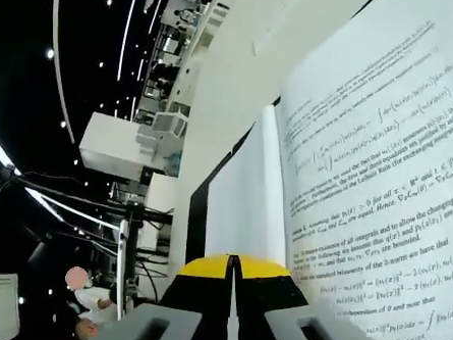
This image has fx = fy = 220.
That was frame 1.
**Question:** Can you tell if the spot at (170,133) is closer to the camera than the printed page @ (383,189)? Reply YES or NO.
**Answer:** NO

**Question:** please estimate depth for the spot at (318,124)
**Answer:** 0.120 m

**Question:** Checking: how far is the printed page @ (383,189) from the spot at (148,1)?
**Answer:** 6.612 m

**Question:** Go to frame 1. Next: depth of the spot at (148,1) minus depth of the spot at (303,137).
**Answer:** 4.137 m

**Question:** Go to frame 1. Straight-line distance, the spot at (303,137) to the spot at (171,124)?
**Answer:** 3.153 m

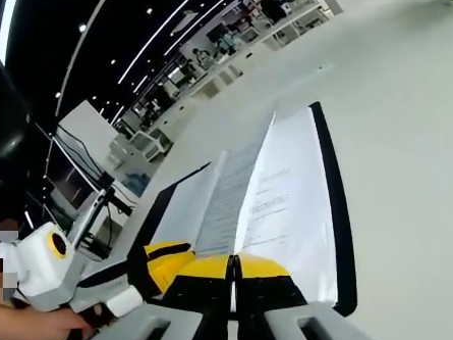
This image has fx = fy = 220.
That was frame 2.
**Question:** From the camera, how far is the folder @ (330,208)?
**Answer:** 0.178 m

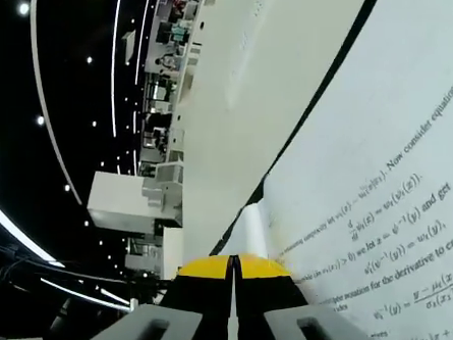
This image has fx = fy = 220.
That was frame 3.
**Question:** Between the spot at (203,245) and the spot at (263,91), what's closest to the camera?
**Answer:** The spot at (263,91)

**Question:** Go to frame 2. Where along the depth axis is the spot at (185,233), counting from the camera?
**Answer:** 0.330 m

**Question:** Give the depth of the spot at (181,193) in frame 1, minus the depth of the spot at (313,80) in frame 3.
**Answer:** 0.438 m

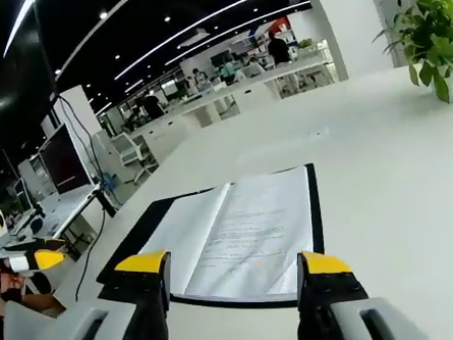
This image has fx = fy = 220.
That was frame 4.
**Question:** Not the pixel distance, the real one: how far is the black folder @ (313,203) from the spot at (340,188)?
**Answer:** 0.059 m

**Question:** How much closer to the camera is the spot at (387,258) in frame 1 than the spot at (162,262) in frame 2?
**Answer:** 0.116 m

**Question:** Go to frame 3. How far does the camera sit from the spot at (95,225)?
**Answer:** 4.144 m

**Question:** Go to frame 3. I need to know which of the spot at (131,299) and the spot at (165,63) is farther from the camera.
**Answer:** The spot at (165,63)

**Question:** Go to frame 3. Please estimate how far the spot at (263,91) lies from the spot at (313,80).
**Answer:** 0.068 m

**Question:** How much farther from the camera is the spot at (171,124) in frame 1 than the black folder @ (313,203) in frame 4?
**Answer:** 2.746 m

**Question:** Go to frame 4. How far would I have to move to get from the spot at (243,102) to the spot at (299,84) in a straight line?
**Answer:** 2.434 m

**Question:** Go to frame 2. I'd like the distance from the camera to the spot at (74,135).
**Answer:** 3.513 m

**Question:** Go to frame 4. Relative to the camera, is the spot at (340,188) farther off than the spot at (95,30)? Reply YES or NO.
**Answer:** NO

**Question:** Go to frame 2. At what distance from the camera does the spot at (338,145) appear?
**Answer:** 0.232 m

